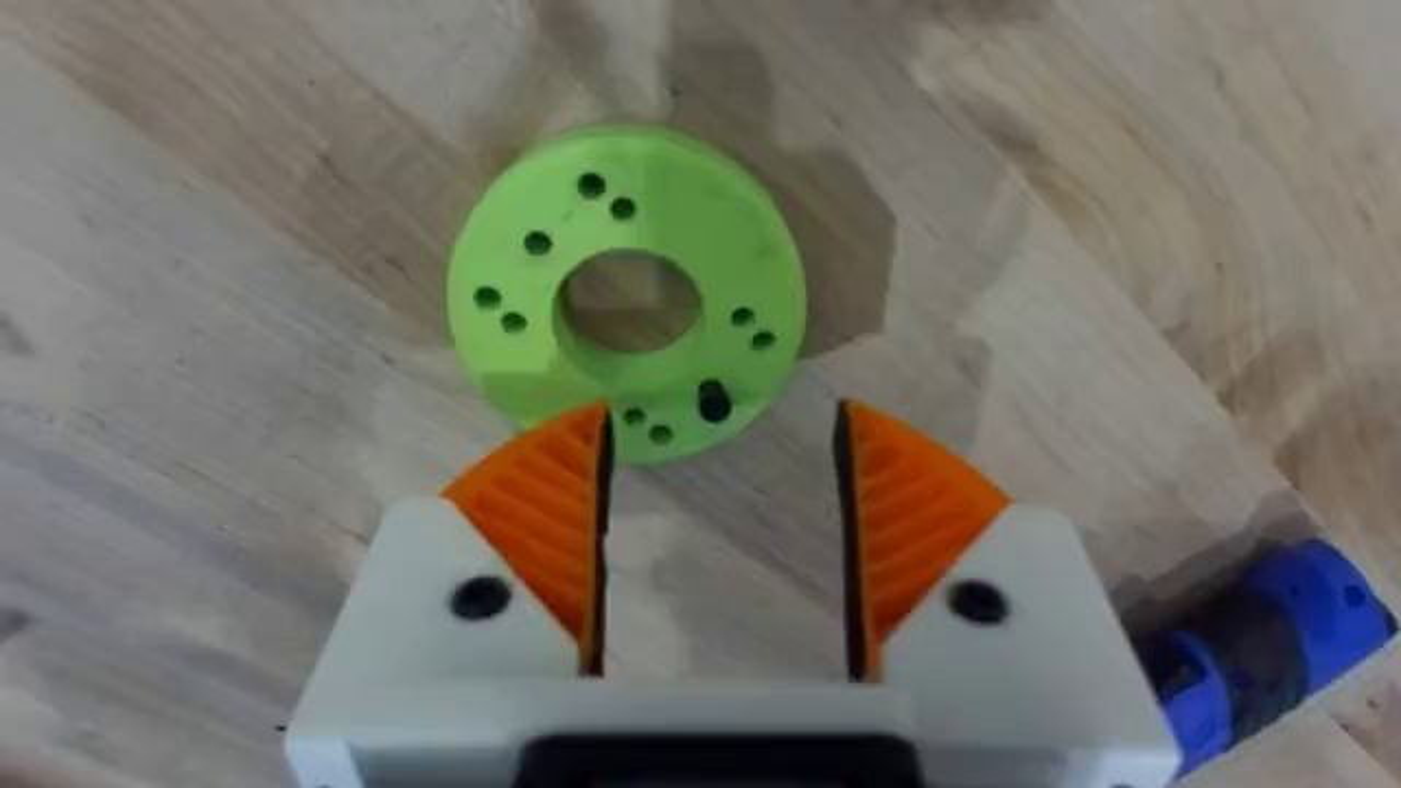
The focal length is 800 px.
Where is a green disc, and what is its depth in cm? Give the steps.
Location: (620, 189)
Endpoints: (463, 232), (798, 349)
Size in the image = √((798 - 463)² + (349 - 232)²) = 355 px
Actual size ≈ 8.5 cm
Distance = focal length · actual size / size in the image = 800 · 8.5 / 355 = 19.2 cm
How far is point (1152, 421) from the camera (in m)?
0.245
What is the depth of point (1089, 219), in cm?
21.2
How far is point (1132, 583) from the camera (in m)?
0.277
